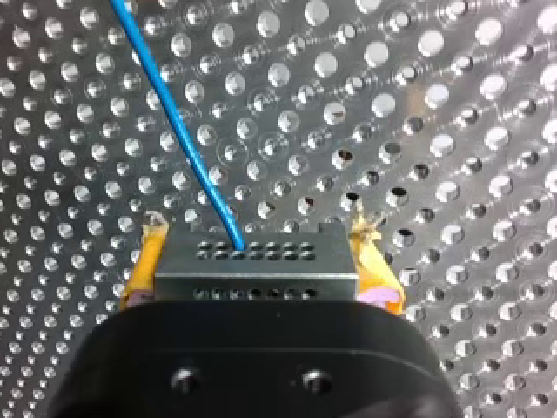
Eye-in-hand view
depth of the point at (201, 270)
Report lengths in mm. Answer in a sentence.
It's 112 mm away.
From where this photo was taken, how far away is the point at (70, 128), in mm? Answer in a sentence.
It's about 258 mm away.
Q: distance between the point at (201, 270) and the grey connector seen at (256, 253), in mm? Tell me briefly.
roughly 14 mm
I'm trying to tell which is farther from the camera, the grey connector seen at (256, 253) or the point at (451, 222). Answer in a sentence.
The more distant is the point at (451, 222).
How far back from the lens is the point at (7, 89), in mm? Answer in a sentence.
That's 261 mm.
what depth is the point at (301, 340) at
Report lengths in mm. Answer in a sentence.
It's about 79 mm away.
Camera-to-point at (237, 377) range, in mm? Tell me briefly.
About 73 mm.
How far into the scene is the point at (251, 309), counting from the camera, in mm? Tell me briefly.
About 86 mm from the camera.
